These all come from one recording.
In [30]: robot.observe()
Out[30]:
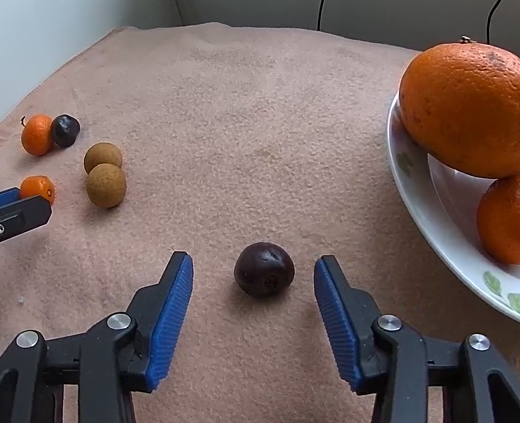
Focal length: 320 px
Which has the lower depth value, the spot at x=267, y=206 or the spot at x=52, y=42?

That would be the spot at x=267, y=206.

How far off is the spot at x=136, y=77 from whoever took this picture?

I'd estimate 266 mm.

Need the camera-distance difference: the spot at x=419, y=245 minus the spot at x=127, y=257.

-21 mm, approximately.

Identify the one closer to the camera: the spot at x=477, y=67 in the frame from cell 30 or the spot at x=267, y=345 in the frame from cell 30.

I'd say the spot at x=477, y=67 in the frame from cell 30.

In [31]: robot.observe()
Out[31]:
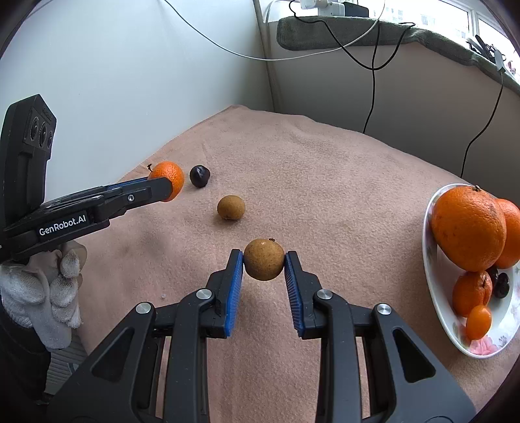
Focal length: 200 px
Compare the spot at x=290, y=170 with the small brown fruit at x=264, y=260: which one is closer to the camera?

I'd say the small brown fruit at x=264, y=260.

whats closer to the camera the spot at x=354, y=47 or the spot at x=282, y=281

The spot at x=282, y=281 sits closer.

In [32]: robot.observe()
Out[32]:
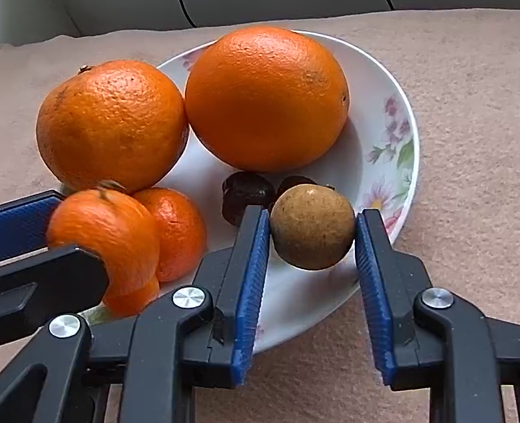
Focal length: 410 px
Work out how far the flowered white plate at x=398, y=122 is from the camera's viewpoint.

Somewhere near 155 mm.

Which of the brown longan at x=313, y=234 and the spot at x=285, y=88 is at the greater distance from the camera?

Probably the spot at x=285, y=88.

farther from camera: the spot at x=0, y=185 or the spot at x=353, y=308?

The more distant is the spot at x=0, y=185.

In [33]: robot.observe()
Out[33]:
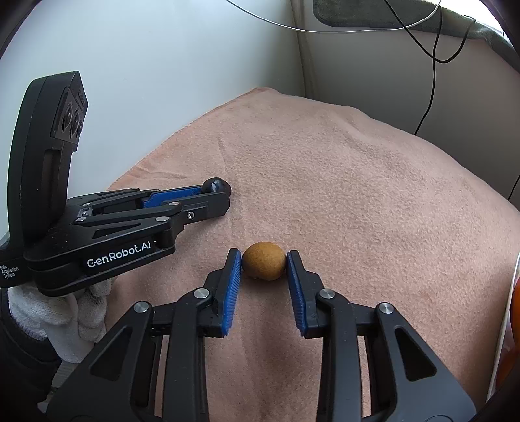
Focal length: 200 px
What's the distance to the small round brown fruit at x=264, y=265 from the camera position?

Somewhere near 110 mm.

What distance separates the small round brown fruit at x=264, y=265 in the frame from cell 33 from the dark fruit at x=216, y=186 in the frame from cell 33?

That's roughly 77 mm.

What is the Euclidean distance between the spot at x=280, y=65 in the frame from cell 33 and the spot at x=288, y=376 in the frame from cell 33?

About 431 mm.

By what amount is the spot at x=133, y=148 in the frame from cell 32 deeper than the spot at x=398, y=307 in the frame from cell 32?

Estimated 75 mm.

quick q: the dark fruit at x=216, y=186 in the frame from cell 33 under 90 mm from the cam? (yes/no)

No

